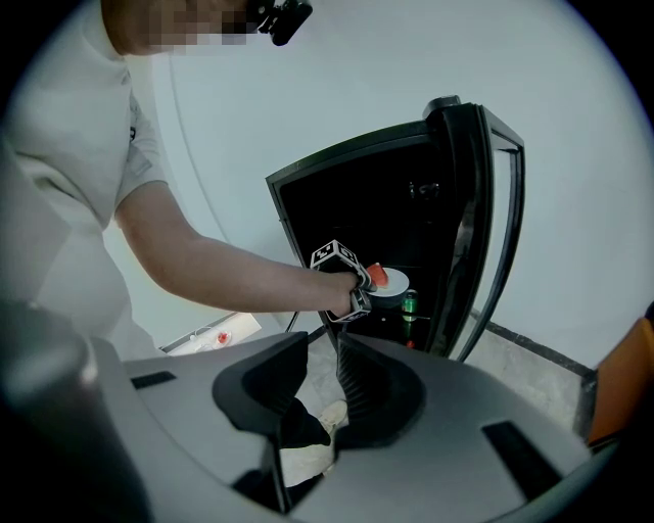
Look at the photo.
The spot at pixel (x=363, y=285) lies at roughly 13 in from the camera.
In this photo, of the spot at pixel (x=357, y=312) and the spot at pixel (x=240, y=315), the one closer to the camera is the spot at pixel (x=357, y=312).
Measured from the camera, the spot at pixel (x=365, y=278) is 13 in away.
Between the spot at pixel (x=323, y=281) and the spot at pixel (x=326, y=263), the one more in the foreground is the spot at pixel (x=323, y=281).
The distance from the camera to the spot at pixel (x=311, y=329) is 44 in.
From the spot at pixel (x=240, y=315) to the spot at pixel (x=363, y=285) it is 38 in.
